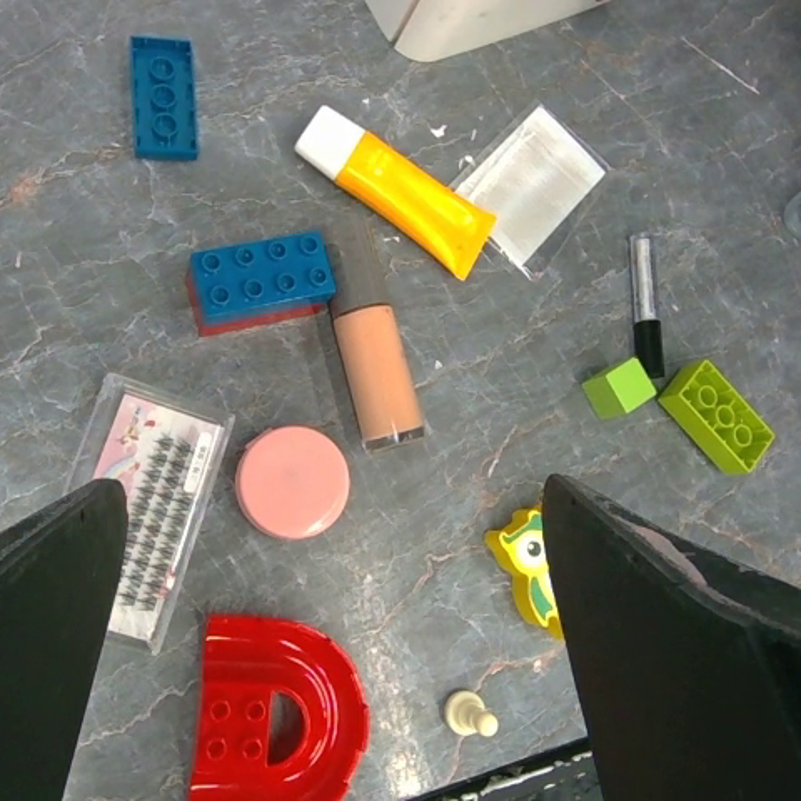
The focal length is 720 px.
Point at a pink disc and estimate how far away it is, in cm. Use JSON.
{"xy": [291, 474], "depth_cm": 34.9}
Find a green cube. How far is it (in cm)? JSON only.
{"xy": [621, 387], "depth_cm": 39.9}
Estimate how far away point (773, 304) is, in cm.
47.2
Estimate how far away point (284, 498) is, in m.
0.346
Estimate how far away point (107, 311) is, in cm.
35.4
